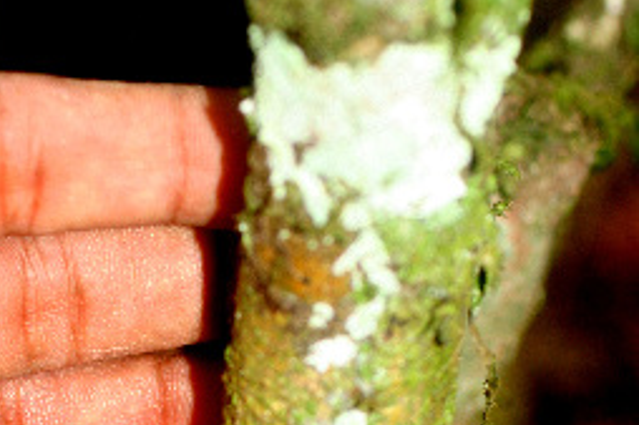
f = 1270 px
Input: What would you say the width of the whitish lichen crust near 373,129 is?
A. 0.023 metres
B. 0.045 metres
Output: A. 0.023 metres
